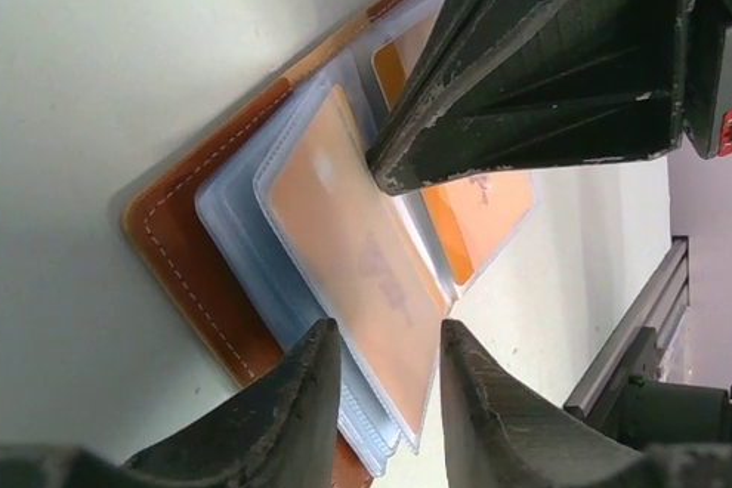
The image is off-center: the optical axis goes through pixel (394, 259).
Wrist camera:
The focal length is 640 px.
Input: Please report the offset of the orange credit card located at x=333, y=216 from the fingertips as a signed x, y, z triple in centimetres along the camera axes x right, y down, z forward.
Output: (-1.4, -2.8, 0.9)
